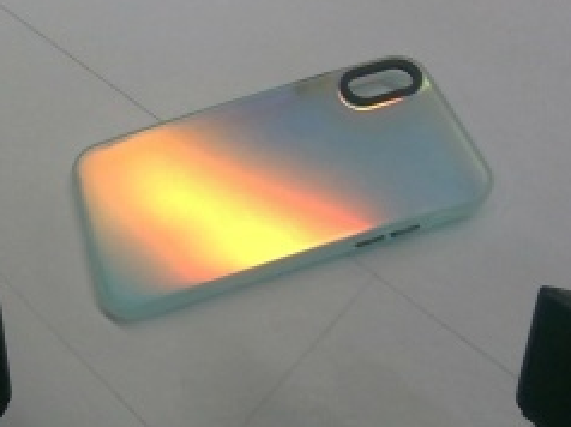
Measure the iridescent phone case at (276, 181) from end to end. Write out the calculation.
Actual size ≈ 15.4 cm
Edges: (85, 242), (458, 124)
Size in pixels = √((458 − 85)² + (242 − 124)²) = 391 px
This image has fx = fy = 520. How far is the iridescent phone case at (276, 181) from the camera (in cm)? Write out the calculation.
Distance = focal length × actual size / size in pixels = 520 × 15.4 / 391 = 20.5 cm
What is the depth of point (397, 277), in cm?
18.7
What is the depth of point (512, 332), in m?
0.175
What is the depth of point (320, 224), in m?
0.195
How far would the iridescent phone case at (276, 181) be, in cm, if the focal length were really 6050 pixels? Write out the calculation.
Distance = focal length × actual size / size in pixels = 6050 × 15.4 / 391 = 238.3 cm
